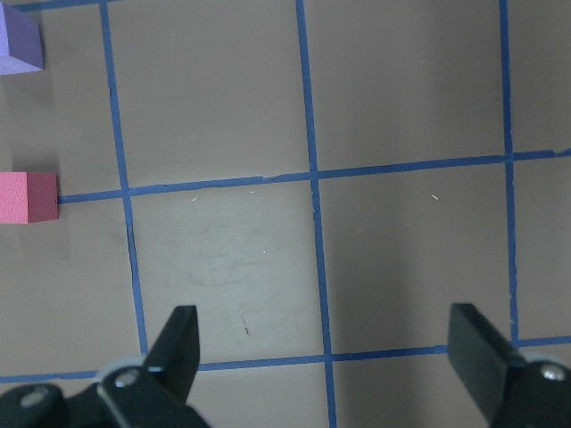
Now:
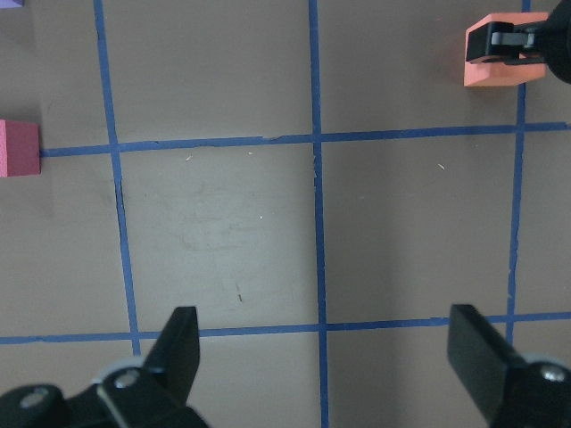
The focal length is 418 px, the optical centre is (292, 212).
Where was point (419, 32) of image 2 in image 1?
[405, 73]
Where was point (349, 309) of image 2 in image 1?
[353, 340]
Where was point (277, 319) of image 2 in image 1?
[283, 351]
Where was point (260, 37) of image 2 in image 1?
[257, 86]
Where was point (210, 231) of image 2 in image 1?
[216, 267]
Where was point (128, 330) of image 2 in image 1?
hidden
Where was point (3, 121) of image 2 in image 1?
[24, 173]
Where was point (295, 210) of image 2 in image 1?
[296, 244]
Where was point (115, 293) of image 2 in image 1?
[128, 330]
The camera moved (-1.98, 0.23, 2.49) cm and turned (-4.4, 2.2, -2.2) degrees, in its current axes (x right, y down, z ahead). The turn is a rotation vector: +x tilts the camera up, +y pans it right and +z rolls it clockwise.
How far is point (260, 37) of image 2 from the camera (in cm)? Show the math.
Same point in image 1: (257, 86)
Lens distortion: small
Corrected for the turn = (257, 86) rotated by (4.4, -2.2, 2.2) degrees = (245, 48)
Disparity in x = 245 - 260 = -15 px
Pixels from centre = 245 - 292 = -47 px
Depth = (focal length * move right - pixels from centre * move ahead) / disparity = (418 * (-1.98) - (-47) * 2.49) / (-15) = (-827.64 - (-117.03)) / (-15) = -710.61 / (-15) = 47.4 cm
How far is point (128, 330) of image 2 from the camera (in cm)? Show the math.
Same point in image 1: hidden, so can't triangulate
Depth: about 53.0 cm
